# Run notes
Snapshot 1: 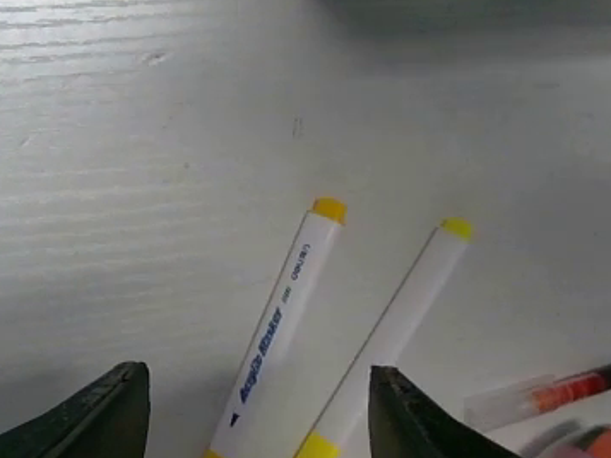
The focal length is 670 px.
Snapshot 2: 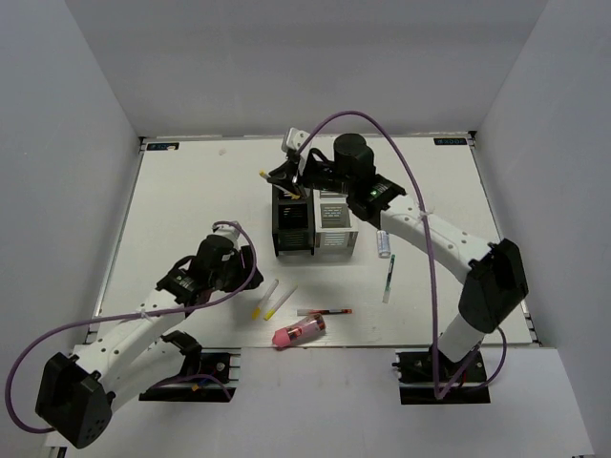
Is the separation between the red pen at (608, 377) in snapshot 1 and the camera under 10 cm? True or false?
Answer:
False
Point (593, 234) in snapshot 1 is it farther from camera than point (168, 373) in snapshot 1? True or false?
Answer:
True
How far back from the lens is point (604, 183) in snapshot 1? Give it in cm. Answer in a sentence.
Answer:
The camera is 27.8 cm from point (604, 183) in snapshot 1.
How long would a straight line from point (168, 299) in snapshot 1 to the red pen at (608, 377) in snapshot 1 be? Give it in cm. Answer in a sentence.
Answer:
My estimate is 19.3 cm.
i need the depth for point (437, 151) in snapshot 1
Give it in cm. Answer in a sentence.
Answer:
I'd estimate 24.3 cm.
